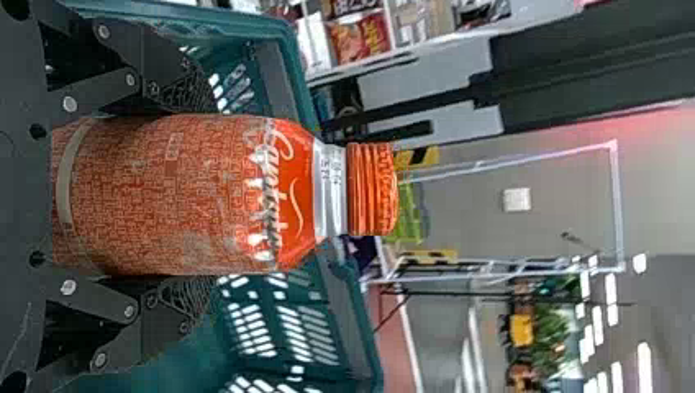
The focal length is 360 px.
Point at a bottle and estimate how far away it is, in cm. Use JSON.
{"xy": [195, 194], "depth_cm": 12.4}
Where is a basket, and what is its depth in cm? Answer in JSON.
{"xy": [282, 339], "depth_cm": 48.7}
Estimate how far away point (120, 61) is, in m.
0.120
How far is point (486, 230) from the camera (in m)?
2.034
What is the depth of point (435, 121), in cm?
198.7
